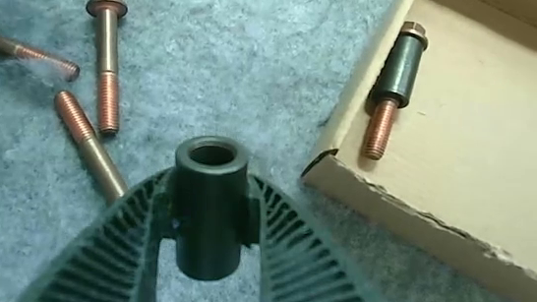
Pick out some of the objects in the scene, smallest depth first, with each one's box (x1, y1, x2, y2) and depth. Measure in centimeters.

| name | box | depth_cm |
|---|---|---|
| copper flange bolt | [54, 91, 128, 205] | 19.8 |
| copper flange bolt | [362, 22, 428, 160] | 21.0 |

